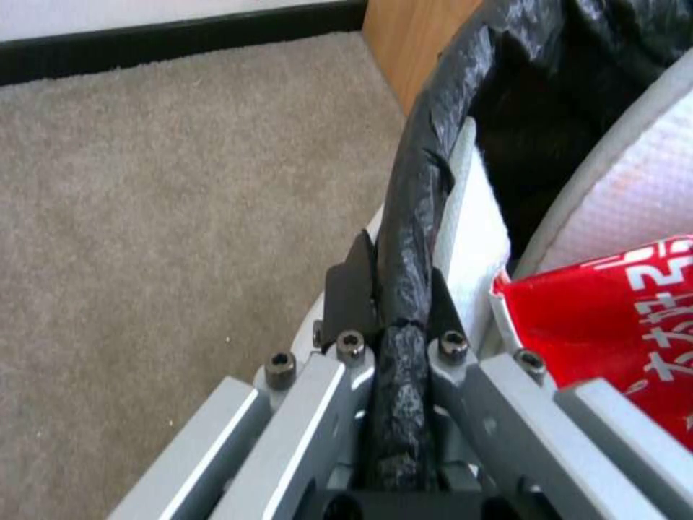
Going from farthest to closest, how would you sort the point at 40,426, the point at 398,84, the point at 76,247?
the point at 398,84 → the point at 76,247 → the point at 40,426

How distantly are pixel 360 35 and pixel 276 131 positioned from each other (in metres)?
0.293

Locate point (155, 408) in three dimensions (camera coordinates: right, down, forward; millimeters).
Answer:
(-228, 134, 419)

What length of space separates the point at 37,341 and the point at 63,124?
10.05 inches

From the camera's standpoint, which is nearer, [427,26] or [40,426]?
[40,426]

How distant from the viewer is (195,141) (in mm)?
569

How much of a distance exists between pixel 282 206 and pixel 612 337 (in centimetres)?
48.2

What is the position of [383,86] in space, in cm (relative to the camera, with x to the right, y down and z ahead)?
(7.8, -26.8, 73.2)

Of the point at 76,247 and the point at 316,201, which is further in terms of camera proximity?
the point at 316,201

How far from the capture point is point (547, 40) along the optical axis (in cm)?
15.1

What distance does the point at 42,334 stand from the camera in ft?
1.367

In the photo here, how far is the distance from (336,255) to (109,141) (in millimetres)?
368

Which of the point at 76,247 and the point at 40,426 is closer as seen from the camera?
the point at 40,426

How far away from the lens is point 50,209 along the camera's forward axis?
0.471m

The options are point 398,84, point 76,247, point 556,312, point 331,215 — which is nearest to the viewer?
point 556,312

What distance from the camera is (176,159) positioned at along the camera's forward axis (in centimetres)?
54.8

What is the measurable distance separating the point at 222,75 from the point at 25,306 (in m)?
0.396

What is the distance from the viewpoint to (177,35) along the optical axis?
1.953 ft

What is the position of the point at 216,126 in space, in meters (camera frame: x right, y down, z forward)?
(-0.218, -0.166, 0.590)

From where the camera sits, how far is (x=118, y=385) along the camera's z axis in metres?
0.418

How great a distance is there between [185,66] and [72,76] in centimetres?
16.7

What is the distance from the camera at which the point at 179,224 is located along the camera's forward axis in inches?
20.12

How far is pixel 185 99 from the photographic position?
0.593m
